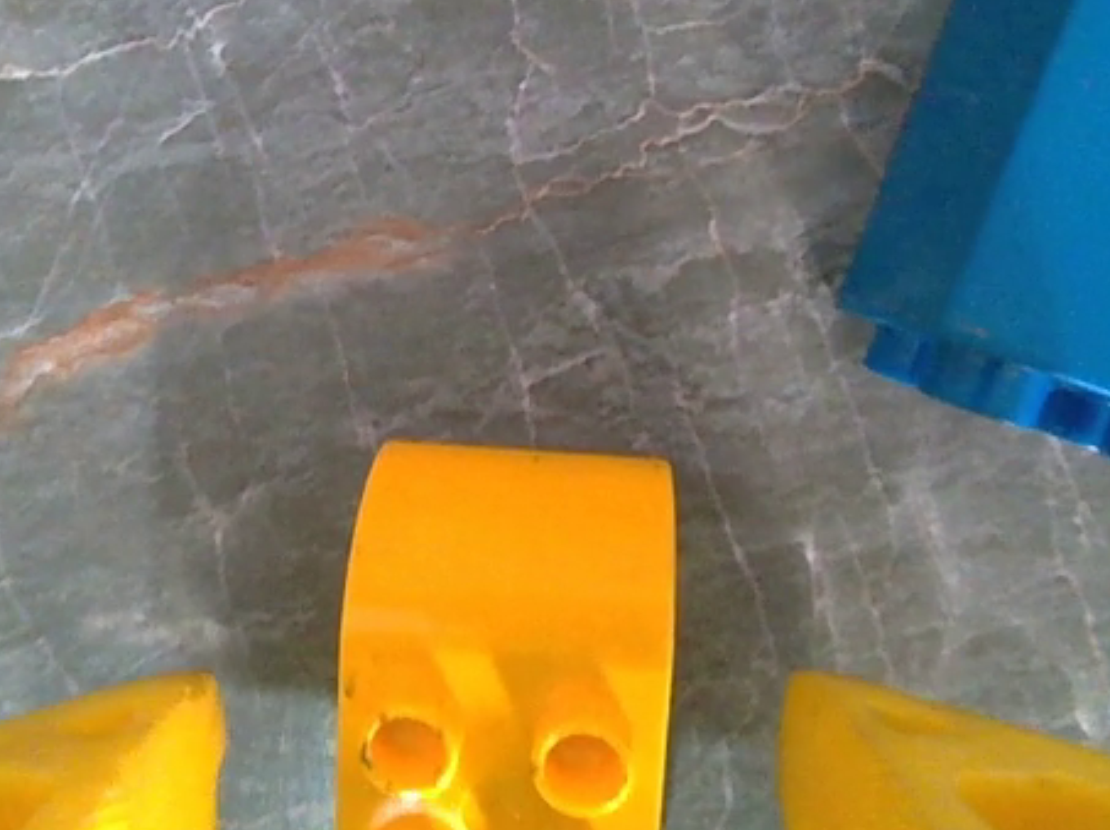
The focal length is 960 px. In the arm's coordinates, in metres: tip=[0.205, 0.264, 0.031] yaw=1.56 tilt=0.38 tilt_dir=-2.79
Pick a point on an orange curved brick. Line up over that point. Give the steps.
Orange curved brick: pixel (503, 711)
Where the gripper would land: (503, 719)
Offset right in the picture ≈ 0.000 m
Offset up in the picture ≈ 0.002 m
Picture right, in the arm's axes = (cos(yaw), sin(yaw)) = (cos(1.56), sin(1.56)) = (0.011, 1.000)
Picture up, in the arm's axes = (-sin(yaw), cos(yaw)) = (-1.000, 0.011)
Move = offset right × picture right + offset up × picture up = 0.000 × (0.011, 1.000) + 0.002 × (-1.000, 0.011) = (-0.002, 0.000) m
Goal = tip + move = (0.205, 0.264) + (-0.002, 0.000) = (0.203, 0.264) m
Distance to move = √((-0.002)² + 0.000²) = 0.002 m
Lined up before the move (within 0.02 m)? 0.002 < 0.02, so yes
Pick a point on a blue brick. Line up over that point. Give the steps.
Blue brick: pixel (1091, 270)
Where the gripper would land: (503, 719)
Offset right in the picture ≈ 0.046 m
Offset up in the picture ≈ 0.043 m
Picture right, in the arm's axes = (cos(yaw), sin(yaw)) = (cos(1.56), sin(1.56)) = (0.011, 1.000)
Picture up, in the arm's axes = (-sin(yaw), cos(yaw)) = (-1.000, 0.011)
Move = offset right × picture right + offset up × picture up = 0.046 × (0.011, 1.000) + 0.043 × (-1.000, 0.011) = (-0.042, 0.046) m
Goal = tip + move = (0.205, 0.264) + (-0.042, 0.046) = (0.163, 0.310) m
Distance to move = √((-0.042)² + 0.046²) = 0.062 m
Lined up before the move (within 0.02 m)? 0.062 ≥ 0.02, so no
